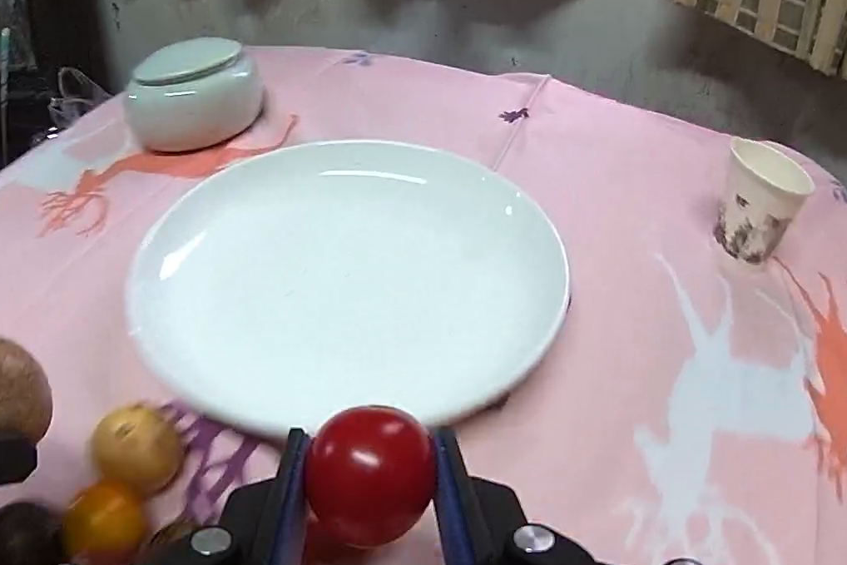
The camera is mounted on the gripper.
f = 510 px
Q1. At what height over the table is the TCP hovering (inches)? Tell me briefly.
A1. The tips are 3.8 inches up.

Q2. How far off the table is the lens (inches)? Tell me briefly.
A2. The camera is at 8.6 inches.

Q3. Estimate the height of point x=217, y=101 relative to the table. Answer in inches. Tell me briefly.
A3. Its height is 1.5 inches.

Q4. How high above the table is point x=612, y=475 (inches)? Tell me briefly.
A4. Its height is 0.0 inches.

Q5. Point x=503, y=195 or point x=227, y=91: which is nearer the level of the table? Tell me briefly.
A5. Point x=503, y=195 is lower.

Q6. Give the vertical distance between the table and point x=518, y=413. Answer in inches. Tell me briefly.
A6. Its height is 0.0 inches.

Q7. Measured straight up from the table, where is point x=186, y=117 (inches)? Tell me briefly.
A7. Its height is 1.3 inches.

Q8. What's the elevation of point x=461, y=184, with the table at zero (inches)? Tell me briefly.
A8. It's 0.6 inches up.

